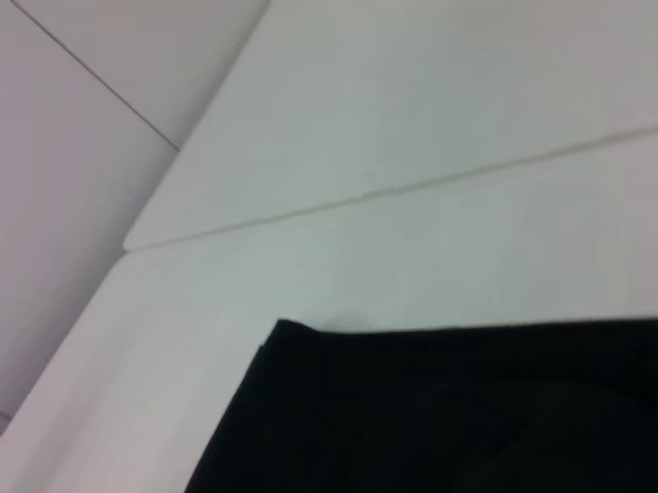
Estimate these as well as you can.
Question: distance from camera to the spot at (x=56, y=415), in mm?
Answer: 590

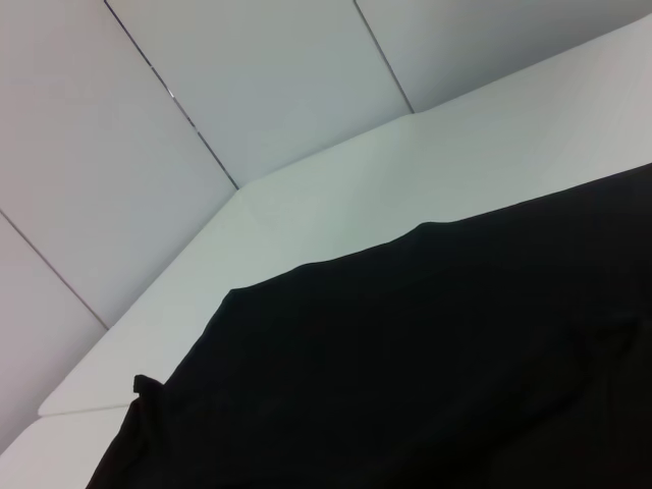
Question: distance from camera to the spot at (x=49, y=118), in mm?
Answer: 963

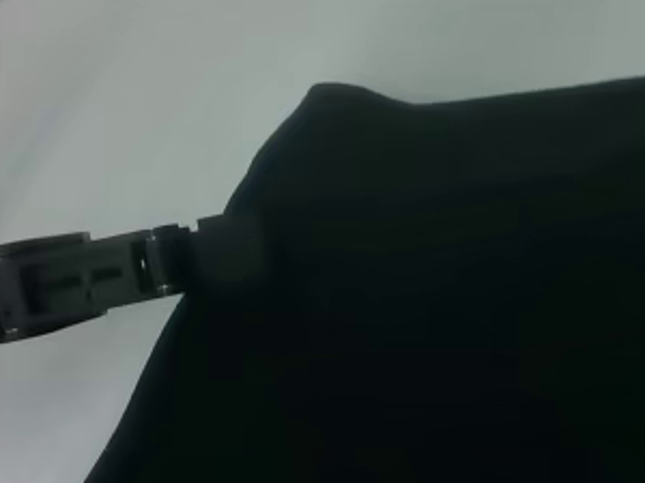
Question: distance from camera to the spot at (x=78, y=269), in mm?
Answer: 385

